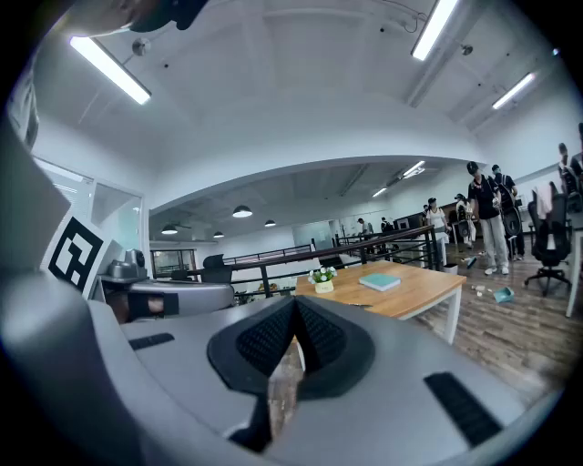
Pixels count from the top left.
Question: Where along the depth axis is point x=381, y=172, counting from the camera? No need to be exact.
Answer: 4.5 m

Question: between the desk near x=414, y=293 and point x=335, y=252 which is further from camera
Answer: point x=335, y=252

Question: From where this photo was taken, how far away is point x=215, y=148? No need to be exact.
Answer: 1.8 m

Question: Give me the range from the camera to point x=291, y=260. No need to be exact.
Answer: 1.6 m

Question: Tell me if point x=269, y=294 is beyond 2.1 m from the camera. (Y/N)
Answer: N

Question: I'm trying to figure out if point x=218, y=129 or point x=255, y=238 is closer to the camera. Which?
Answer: point x=218, y=129

